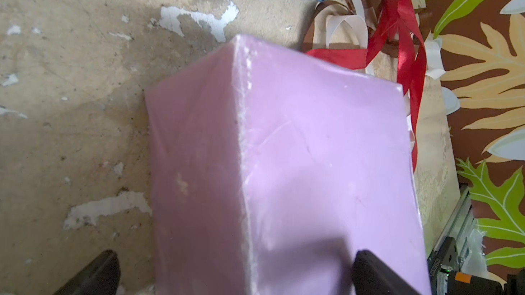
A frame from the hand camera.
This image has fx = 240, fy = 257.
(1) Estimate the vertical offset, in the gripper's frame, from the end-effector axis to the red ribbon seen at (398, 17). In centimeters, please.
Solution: 7.0 cm up.
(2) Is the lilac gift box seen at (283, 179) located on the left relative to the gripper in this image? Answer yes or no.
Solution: No.
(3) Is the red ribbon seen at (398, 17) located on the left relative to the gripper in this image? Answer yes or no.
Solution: No.
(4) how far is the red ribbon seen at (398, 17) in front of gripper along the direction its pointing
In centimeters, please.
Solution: About 25.2 cm.
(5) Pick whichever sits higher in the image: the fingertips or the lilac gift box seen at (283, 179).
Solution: The lilac gift box seen at (283, 179).
